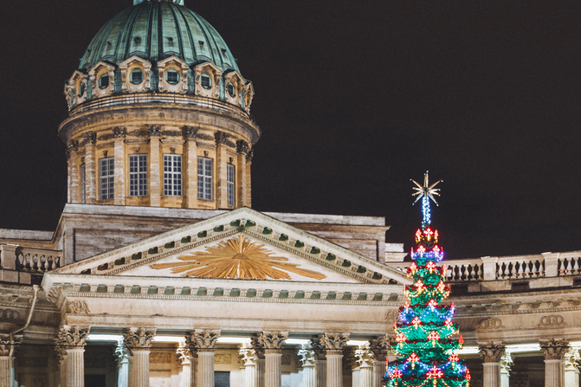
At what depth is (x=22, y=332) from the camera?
55.8m

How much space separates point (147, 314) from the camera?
5455cm

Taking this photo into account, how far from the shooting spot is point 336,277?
56059mm

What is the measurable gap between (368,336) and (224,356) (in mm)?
7136

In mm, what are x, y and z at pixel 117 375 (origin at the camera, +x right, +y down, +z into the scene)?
(-7705, 8078, 59457)

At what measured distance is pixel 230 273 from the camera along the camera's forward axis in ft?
181

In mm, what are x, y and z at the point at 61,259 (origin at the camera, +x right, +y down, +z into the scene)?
(-9824, 2819, 57673)

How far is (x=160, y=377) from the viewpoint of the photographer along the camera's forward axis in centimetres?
5992

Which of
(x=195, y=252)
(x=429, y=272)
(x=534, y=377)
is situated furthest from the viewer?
(x=534, y=377)

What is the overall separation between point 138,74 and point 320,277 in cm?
2241

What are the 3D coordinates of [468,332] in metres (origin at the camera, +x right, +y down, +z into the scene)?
(7.79, 6.09, 58.99)

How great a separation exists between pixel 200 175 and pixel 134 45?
8726 millimetres

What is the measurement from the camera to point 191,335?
2162 inches

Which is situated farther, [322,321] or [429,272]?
[322,321]

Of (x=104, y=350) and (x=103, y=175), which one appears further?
(x=103, y=175)

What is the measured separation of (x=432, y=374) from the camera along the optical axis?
4035 cm

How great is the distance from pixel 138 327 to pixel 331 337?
8.15 meters

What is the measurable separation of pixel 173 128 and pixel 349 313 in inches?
767

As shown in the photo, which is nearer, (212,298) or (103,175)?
(212,298)

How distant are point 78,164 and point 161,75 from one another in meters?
6.71

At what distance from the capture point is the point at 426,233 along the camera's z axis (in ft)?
140

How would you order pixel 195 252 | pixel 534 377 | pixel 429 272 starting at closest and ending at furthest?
pixel 429 272, pixel 195 252, pixel 534 377

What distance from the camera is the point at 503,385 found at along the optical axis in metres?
58.6
